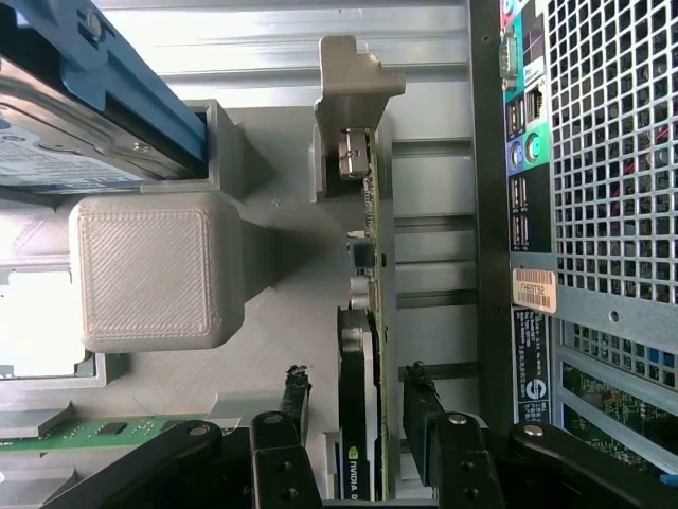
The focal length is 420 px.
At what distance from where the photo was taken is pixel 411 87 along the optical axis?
8.63 inches

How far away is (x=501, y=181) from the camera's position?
20.3 cm

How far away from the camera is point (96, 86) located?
0.09 metres

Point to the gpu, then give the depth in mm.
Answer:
[359, 404], 141 mm

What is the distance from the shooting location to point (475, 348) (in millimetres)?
223

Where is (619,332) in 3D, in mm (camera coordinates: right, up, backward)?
(89, -23, -131)

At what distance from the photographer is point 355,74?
93mm

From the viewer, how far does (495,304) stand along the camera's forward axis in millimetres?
208

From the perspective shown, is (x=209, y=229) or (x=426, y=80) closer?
(x=209, y=229)

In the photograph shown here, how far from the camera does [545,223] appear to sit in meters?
0.17

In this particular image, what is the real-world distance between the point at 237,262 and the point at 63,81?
0.05 m

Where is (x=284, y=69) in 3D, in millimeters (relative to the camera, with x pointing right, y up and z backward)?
(-28, 99, -217)

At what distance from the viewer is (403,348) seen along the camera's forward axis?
0.22 meters

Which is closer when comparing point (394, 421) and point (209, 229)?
point (209, 229)

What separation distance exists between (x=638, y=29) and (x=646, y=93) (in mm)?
19

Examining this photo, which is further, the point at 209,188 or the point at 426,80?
the point at 426,80

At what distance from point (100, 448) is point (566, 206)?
221mm

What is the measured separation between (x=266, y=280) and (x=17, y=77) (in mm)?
124
